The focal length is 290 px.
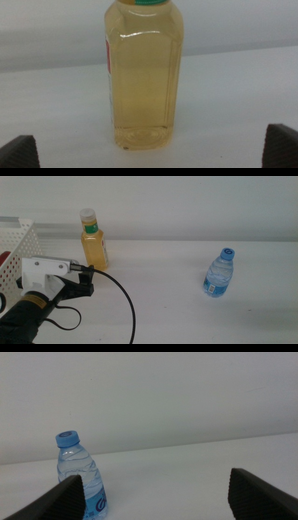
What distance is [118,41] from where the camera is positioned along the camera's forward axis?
21.4 centimetres

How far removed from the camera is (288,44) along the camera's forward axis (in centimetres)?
52.1

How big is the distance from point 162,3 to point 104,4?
219 millimetres

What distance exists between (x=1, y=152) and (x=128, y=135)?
7.08 inches

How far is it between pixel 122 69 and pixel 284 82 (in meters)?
0.25

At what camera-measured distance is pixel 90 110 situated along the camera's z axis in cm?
33.5

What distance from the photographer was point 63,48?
433 millimetres

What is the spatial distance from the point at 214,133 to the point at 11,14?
0.30m

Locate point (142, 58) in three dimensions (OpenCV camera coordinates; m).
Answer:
(-0.005, -0.020, 0.219)

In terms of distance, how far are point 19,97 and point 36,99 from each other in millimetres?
23

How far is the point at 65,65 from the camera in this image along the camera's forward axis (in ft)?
1.48

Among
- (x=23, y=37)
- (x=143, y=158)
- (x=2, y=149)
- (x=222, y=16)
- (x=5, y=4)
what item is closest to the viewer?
(x=2, y=149)

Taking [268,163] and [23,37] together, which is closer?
[268,163]

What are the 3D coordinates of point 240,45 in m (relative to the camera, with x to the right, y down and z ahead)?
(0.158, -0.066, 0.501)

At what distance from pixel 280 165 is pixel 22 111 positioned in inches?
11.72

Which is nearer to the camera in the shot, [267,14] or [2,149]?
[2,149]

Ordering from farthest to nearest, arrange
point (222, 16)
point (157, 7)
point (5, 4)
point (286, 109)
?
point (222, 16), point (5, 4), point (286, 109), point (157, 7)

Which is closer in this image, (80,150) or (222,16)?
(80,150)

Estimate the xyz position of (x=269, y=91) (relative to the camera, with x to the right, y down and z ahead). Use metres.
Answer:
(0.151, 0.010, 0.368)

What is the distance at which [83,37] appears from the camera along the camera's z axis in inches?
16.92

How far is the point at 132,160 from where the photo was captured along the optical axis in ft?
0.92

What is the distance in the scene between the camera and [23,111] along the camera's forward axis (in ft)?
1.09

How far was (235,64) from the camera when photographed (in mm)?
416
